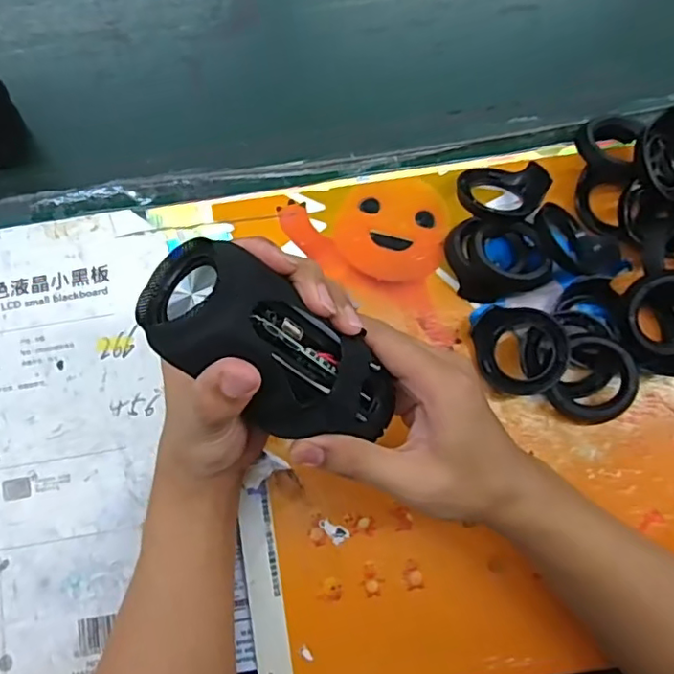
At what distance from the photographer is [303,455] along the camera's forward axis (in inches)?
12.18

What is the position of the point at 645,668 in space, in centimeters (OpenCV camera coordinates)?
(17.8, 19.3, 36.5)

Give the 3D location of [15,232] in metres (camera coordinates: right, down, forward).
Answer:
(-0.257, -0.084, 0.436)

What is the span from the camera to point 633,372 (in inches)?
16.38

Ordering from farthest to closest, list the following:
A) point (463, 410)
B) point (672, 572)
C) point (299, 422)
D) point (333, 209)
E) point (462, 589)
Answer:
point (333, 209) > point (462, 589) > point (672, 572) > point (463, 410) > point (299, 422)

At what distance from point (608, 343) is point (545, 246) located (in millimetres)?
80

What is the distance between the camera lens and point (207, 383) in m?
0.257

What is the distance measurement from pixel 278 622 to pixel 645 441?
0.290 meters

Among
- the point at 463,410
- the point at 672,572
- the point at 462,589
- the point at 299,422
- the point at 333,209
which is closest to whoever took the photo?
the point at 299,422

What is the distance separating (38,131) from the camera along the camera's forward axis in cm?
47.3

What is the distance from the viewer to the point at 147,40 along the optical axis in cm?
49.7

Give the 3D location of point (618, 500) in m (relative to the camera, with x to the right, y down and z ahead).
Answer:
(0.195, 0.114, 0.433)

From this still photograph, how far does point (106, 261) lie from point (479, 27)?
0.382 metres

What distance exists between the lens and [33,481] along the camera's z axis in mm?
401

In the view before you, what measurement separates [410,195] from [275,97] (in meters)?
0.150

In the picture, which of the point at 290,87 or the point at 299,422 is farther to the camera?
the point at 290,87

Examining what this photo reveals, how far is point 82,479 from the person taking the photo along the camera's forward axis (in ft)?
1.330

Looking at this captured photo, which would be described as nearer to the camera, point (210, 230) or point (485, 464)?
point (485, 464)

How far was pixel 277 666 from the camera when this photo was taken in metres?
0.393

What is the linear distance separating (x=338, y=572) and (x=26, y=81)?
47.5 cm

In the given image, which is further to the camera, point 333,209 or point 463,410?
point 333,209

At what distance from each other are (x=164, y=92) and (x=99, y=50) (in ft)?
0.232

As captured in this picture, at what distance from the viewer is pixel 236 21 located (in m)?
0.507
